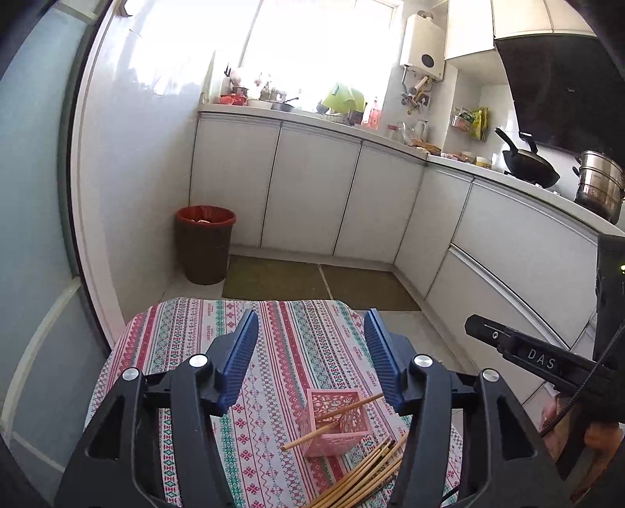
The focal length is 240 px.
1. Next, the distance between the surface at (225, 187) and the red-lined waste bin at pixel (205, 244). Give it in cm. Tell me briefly.
Straight-line distance, the surface at (225, 187) to the red-lined waste bin at pixel (205, 244): 33.6 cm.
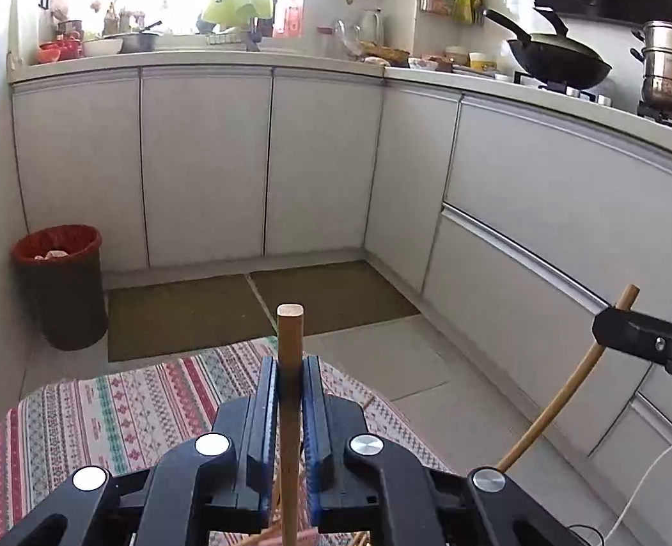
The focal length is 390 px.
2. Next, the distance between the wok at pixel (558, 59) and the red-rimmed waste bin at pixel (62, 286). Give it in cm. Tell me briefly.
Straight-line distance, the wok at pixel (558, 59) to the red-rimmed waste bin at pixel (62, 286): 146.2 cm.
